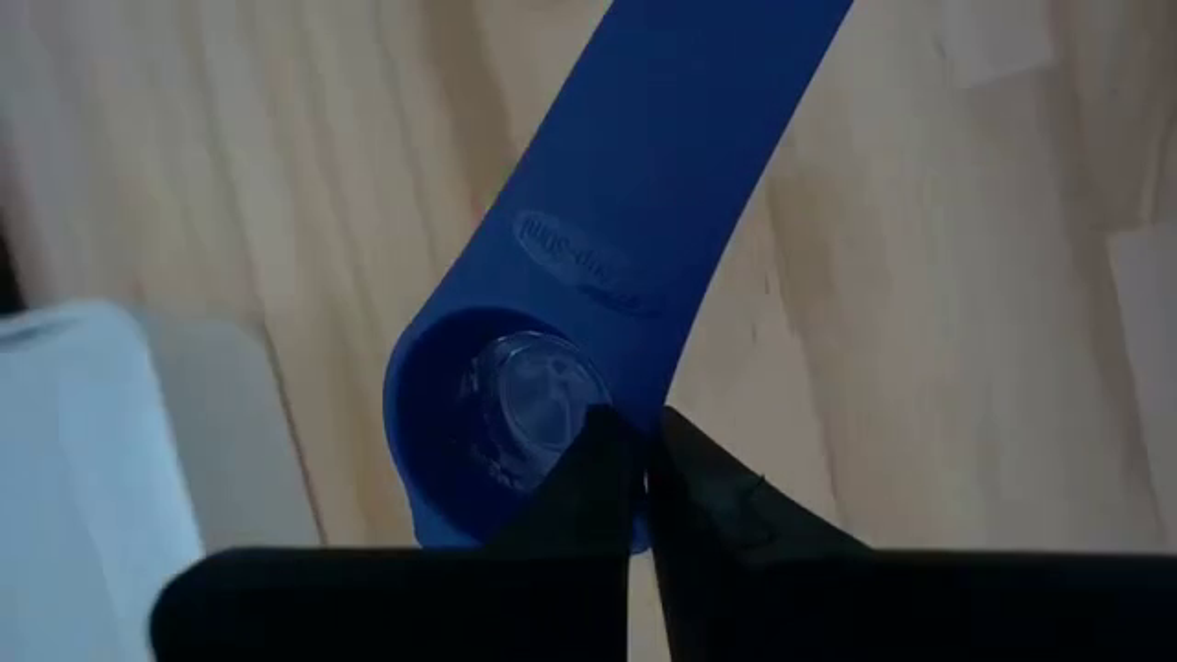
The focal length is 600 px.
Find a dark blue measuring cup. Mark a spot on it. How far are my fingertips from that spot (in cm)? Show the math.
Where the fingertips would meet: pixel (647, 440), depth ≈ 11.0 cm
Dark blue measuring cup: pixel (639, 122), depth ≈ 9.3 cm
Forward = object depth − fingertip depth = 9.3 − 11.0 = -1.7 cm
Right of the fingertips ≈ -0.3 cm
Down from the fingertips ≈ -5.2 cm
Distance = √(forward² + right² + down²) = √((-1.7)² + (-0.3)² + (-5.2)²) = 5.5 cm
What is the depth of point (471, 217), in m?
0.289
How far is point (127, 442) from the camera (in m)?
0.307
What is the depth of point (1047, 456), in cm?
27.1
